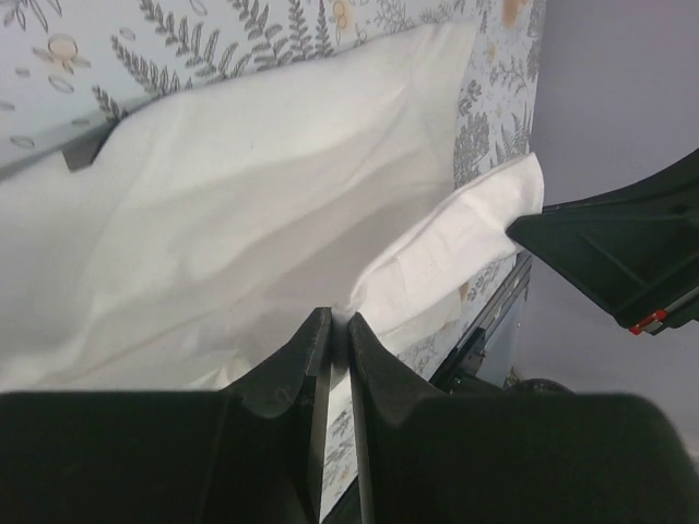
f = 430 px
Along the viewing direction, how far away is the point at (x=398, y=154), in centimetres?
The depth is 30.1 cm.
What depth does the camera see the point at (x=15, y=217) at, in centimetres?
Looks like 13.2 cm.
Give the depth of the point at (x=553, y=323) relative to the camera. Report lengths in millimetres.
That's 725 mm.
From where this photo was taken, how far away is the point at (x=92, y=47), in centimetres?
It's roughly 13.7 cm from the lens.
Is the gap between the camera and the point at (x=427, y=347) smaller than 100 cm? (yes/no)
Yes
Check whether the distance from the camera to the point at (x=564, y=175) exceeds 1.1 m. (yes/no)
No
